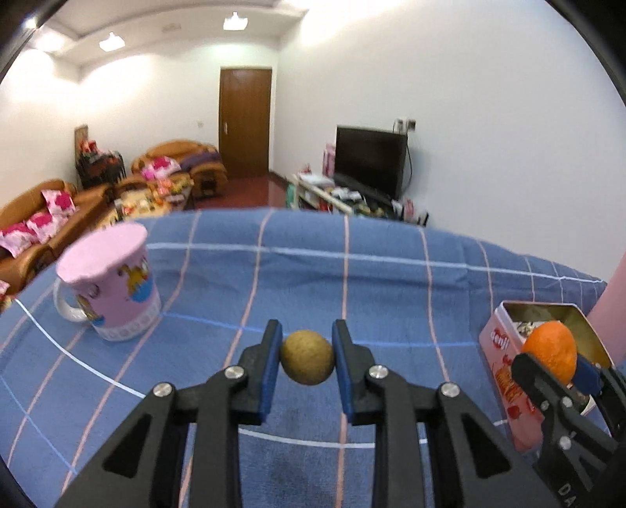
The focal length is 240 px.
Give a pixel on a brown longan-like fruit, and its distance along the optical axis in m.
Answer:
(307, 358), 0.100 m

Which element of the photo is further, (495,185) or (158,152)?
(158,152)

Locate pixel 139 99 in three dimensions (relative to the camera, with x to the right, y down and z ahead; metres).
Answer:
(-2.665, -2.688, 2.411)

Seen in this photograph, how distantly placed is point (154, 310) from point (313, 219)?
0.20m

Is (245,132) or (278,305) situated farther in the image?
(245,132)

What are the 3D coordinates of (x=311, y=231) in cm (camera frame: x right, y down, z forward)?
(0.5, -3.9, 25.3)

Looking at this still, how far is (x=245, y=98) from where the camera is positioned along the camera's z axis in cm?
324.2

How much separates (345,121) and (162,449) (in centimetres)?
237.0

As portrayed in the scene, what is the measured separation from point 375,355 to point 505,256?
22.7 centimetres

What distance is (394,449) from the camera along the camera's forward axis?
0.04 metres

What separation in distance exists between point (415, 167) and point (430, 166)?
0.13 m

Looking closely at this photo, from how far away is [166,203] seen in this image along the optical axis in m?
1.48

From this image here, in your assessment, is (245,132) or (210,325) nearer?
(210,325)

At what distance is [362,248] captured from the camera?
0.24 meters

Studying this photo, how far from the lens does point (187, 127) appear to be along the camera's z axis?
3082 millimetres

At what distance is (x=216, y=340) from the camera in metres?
0.19

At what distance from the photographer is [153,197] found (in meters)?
1.51

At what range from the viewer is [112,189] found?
228.3cm
